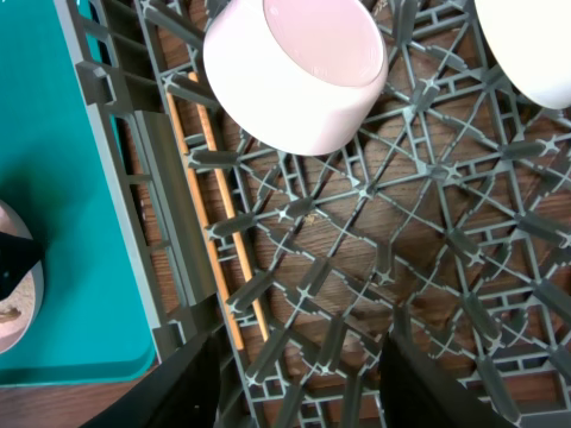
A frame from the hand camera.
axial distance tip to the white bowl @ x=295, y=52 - 0.152 meters
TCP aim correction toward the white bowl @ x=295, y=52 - 0.003 meters left, 0.063 meters up
